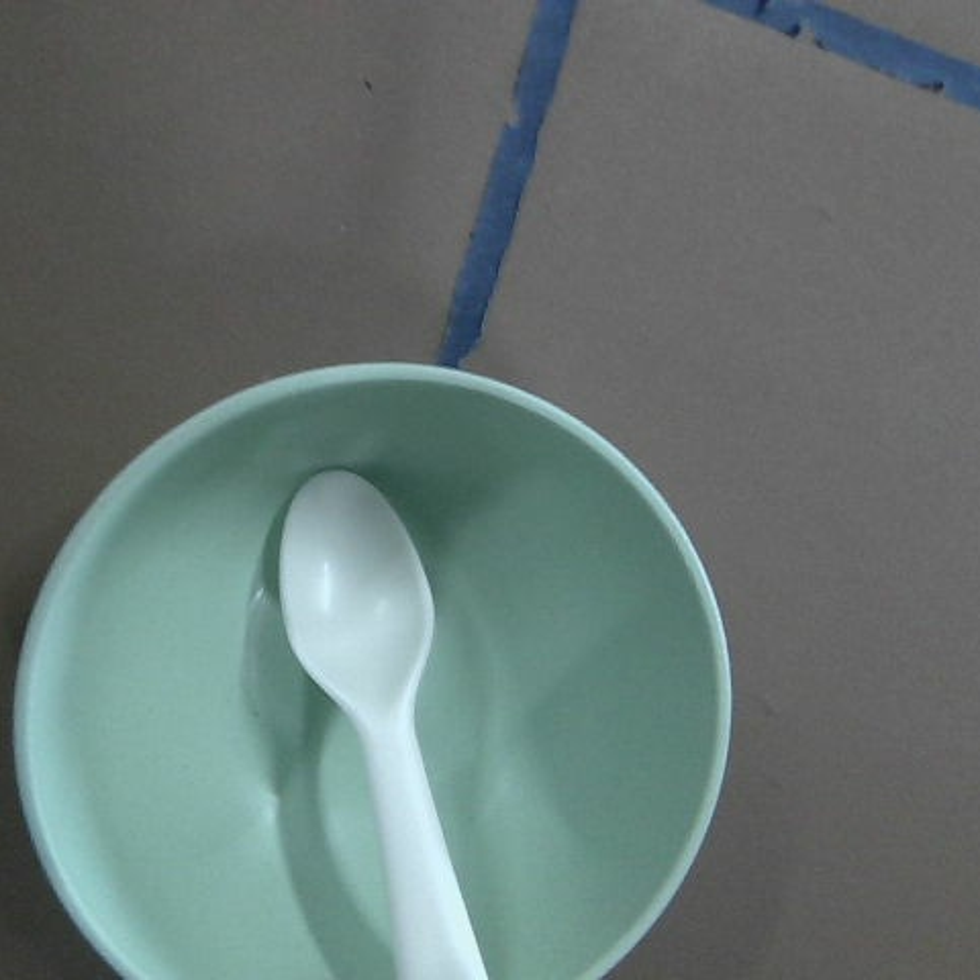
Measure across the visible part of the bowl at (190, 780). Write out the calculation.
Real size ≈ 13.7 cm
Edge pixels: (19, 671), (727, 671)
Apparent size = 727 − 19 = 708 px
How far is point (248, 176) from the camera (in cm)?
21.9
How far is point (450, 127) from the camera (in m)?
0.223
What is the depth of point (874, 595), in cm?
24.9
